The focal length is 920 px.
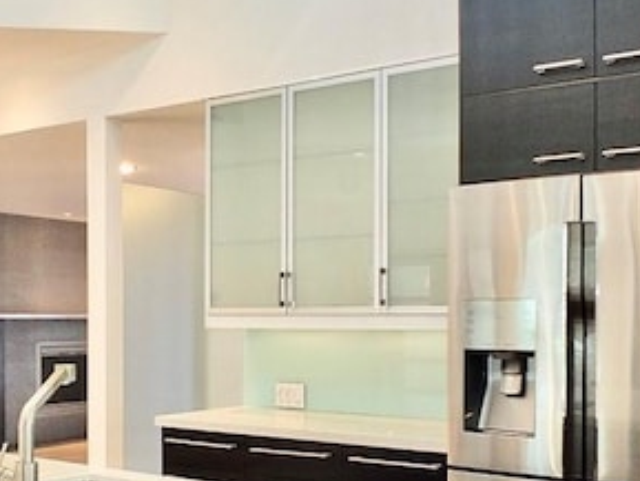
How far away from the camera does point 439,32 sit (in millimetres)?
3826

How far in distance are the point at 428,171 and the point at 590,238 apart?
37.7 inches

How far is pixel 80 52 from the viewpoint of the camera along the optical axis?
4.88m

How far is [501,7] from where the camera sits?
3253 millimetres

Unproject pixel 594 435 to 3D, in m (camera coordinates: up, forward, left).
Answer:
(-0.60, 2.87, -0.83)

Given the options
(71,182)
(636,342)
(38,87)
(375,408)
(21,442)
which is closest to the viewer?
(21,442)

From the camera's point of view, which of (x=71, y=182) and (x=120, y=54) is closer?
(x=120, y=54)

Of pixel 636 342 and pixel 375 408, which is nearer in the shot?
pixel 636 342

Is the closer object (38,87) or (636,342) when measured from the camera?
(636,342)

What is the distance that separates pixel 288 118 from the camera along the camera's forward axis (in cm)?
415

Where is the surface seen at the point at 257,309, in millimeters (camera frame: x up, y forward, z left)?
(-309, 4120, 280)

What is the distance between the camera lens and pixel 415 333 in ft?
13.3

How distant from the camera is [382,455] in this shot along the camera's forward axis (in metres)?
3.40

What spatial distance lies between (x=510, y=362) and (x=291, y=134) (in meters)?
1.56

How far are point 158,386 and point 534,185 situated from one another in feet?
14.3

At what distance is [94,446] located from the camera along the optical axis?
15.1 ft

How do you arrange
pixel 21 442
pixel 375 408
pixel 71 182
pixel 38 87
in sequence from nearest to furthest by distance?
pixel 21 442, pixel 375 408, pixel 38 87, pixel 71 182

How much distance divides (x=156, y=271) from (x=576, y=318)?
4.39 meters

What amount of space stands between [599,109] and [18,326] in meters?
6.96

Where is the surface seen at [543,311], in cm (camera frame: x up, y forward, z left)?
(-23, 294, -68)

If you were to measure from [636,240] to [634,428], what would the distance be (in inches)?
21.8

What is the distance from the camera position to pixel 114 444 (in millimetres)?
4580

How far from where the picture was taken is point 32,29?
4.45 meters
